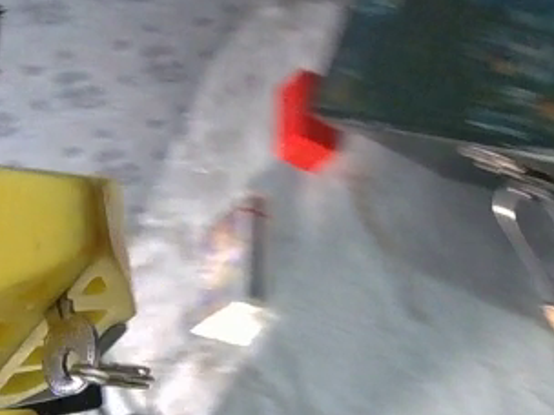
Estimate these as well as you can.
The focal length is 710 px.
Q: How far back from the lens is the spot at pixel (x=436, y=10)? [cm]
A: About 27.4 centimetres.
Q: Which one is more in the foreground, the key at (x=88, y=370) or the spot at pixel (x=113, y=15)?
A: The key at (x=88, y=370).
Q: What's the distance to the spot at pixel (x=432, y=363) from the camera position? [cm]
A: About 33.2 centimetres.
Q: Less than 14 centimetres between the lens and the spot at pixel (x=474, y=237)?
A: No.
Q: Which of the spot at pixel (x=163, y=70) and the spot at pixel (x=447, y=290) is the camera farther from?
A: The spot at pixel (x=163, y=70).
